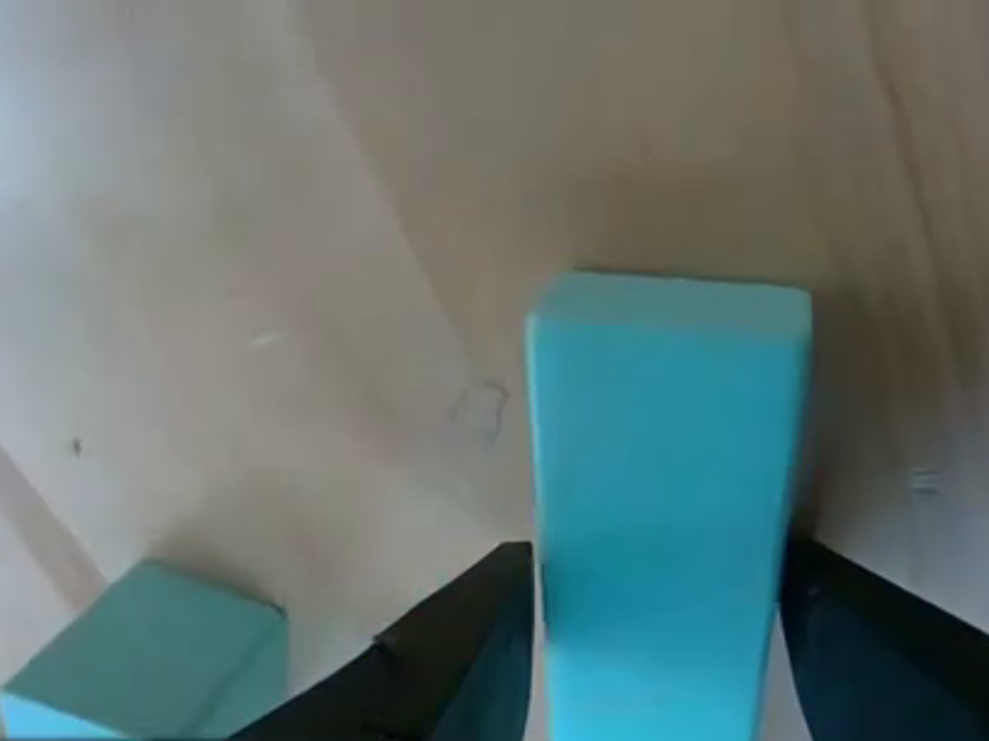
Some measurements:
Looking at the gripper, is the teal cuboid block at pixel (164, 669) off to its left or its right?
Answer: left
